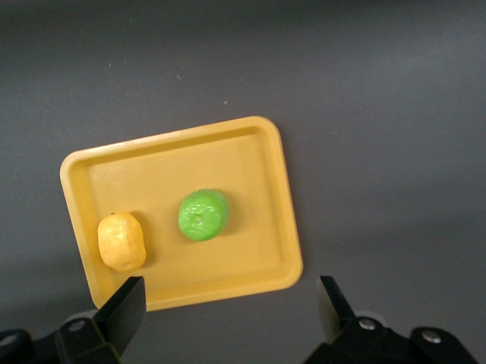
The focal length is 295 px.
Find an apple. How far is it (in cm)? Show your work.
Pixel: (204, 215)
Endpoints: (178, 215), (228, 215)
Size in the image = 228 - 178 = 50 px
Physical size ≈ 6.8 cm
Depth = focal length × physical size / size in the image = 295 × 6.8 / 50 = 40.1 cm
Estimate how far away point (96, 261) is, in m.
0.439
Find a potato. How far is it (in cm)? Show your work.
Pixel: (122, 240)
Endpoints: (116, 213), (126, 272)
Size in the image = √((126 - 116)² + (272 - 213)²) = 60 px
Physical size ≈ 8.6 cm
Depth = focal length × physical size / size in the image = 295 × 8.6 / 60 = 42.3 cm
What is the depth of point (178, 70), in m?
0.433
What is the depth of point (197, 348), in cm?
48.2
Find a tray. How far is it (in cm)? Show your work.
Pixel: (251, 145)
Endpoints: (76, 240), (291, 198)
Size in the image = √((291 - 76)² + (240 - 198)²) = 219 px
Physical size ≈ 32.0 cm
Depth = focal length × physical size / size in the image = 295 × 32.0 / 219 = 43.1 cm
